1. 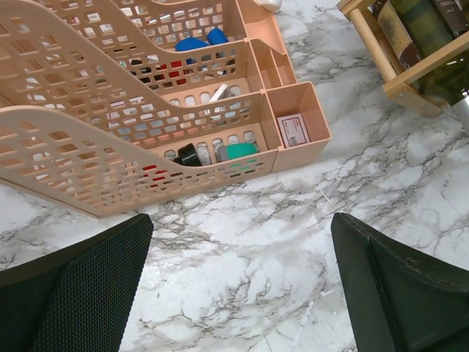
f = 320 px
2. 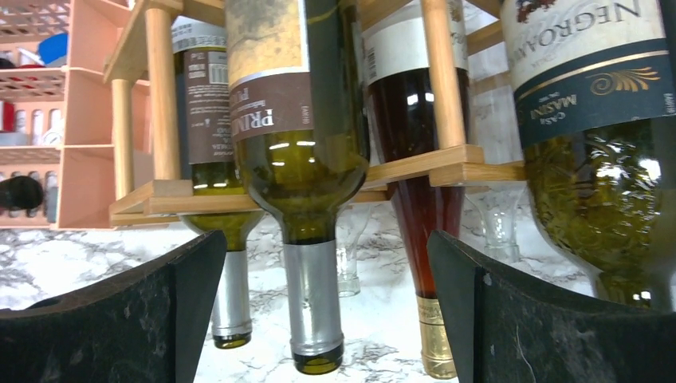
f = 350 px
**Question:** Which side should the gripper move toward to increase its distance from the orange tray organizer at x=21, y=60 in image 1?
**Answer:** Right.

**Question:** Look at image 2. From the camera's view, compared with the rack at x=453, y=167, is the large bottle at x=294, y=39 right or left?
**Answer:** Left.

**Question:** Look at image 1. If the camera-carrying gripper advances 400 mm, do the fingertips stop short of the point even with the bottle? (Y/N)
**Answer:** N.

